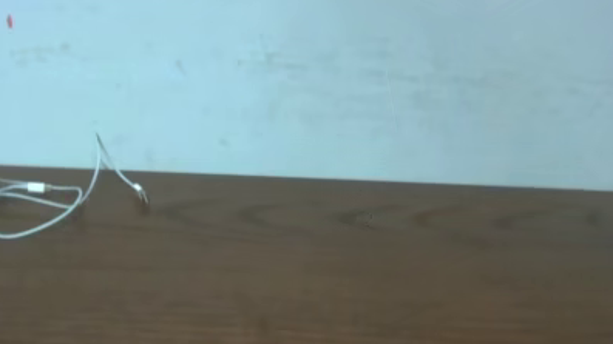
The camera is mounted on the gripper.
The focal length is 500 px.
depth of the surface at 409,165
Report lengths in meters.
0.674 meters.
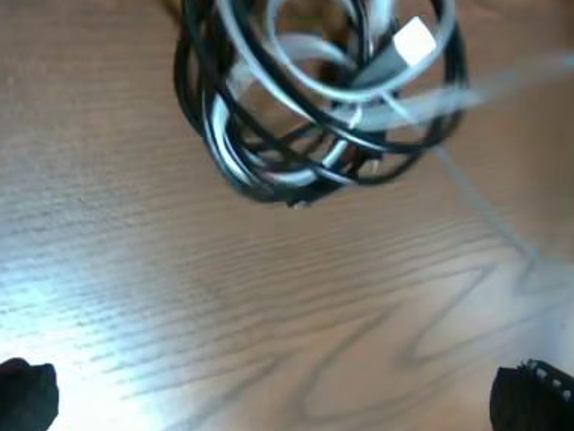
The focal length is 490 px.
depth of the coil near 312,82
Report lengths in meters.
0.219 meters.
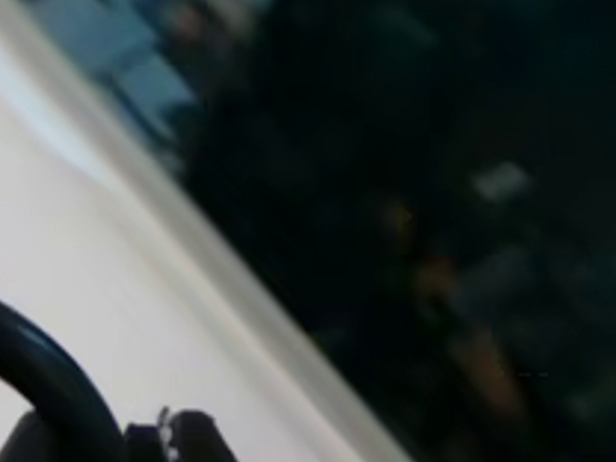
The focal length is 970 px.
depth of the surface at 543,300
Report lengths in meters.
2.242 meters.
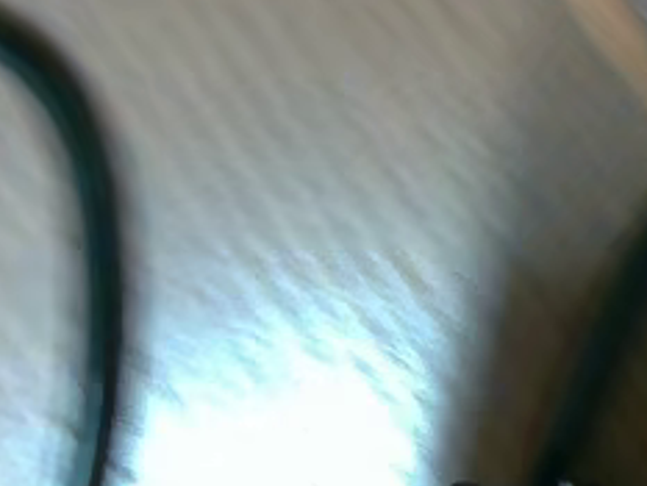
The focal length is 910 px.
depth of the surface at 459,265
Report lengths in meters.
0.103 meters.
